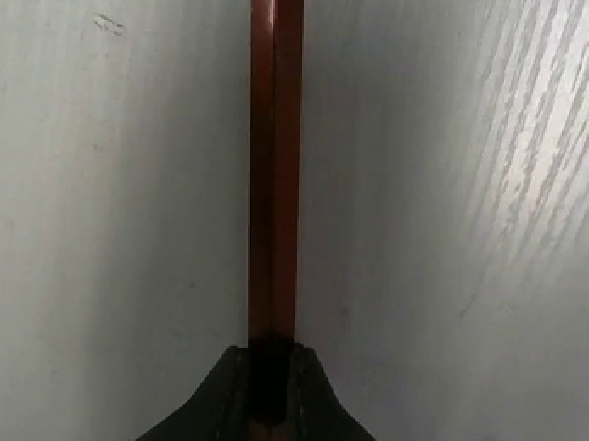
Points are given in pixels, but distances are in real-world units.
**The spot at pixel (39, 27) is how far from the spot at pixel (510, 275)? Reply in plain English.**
~110 mm

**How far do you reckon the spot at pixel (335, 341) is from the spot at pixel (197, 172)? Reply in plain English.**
I get 47 mm.

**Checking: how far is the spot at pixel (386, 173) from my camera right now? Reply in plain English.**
Roughly 135 mm.

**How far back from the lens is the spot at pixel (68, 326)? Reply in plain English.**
I'd say 157 mm.

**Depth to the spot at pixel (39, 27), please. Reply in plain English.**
I'd say 144 mm.

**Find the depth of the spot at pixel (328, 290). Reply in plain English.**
Depth: 142 mm.

